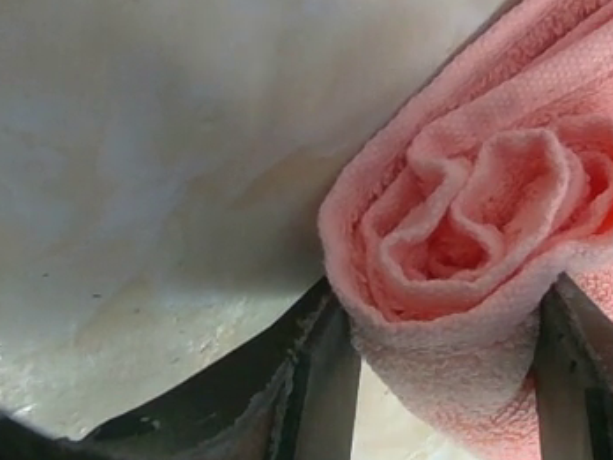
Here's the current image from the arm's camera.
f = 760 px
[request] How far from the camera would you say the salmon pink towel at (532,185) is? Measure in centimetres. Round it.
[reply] about 12 cm
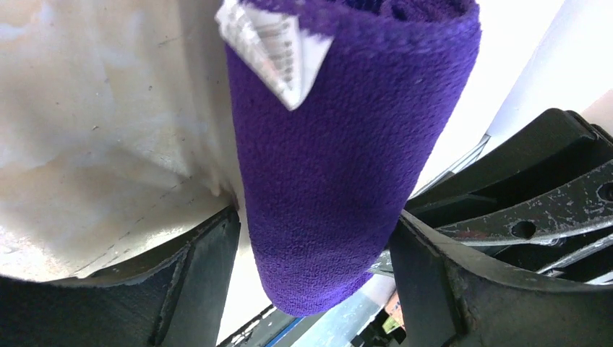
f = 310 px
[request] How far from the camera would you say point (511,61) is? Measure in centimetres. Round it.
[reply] about 43 cm
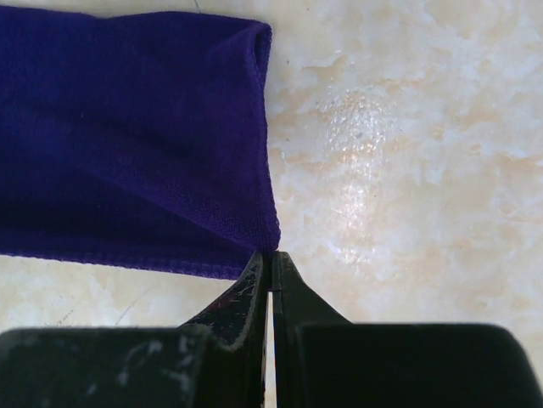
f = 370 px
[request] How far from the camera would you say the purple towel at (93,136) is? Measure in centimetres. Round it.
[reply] about 24 cm
